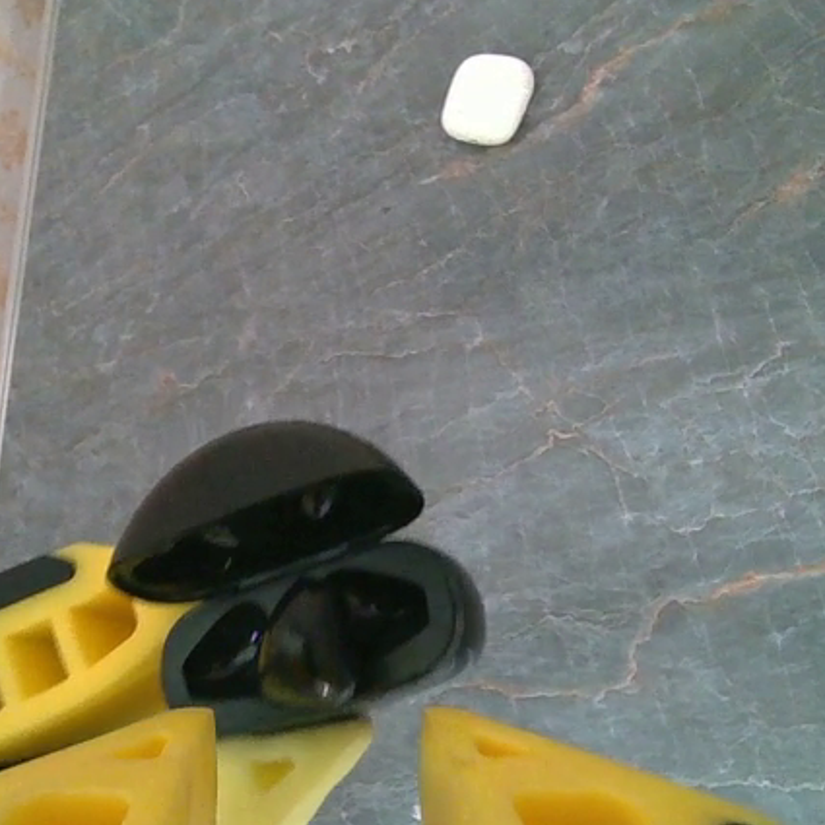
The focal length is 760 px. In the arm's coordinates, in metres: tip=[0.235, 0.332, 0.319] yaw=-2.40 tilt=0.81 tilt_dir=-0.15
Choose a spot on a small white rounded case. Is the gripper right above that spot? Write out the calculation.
Small white rounded case: at (488, 99)
Spot straight below the gripper: (364, 727)
Error right in the image ≈ -0.074 m, ignoring height (the point only appears right of the landing spot because of the viewpoint)
Error up in the image ≈ 0.267 m
Image right, in the arm's axes = (cos(yaw), sin(yaw)) = (cos(-2.40), sin(-2.40)) = (-0.737, -0.675)
Image up, in the arm's axes = (-sin(yaw), cos(yaw)) = (0.675, -0.737)
Move = error right × image right + error up × image up = -0.074 × (-0.737, -0.675) + 0.267 × (0.675, -0.737) = (0.235, -0.147) m
Goal = tip + move = (0.235, 0.332) + (0.235, -0.147) = (0.470, 0.185) m
Length of the move = √(0.235² + (-0.147)²) = 0.277 m
Lined up (within 0.02 m)? 0.277 ≥ 0.02, so no
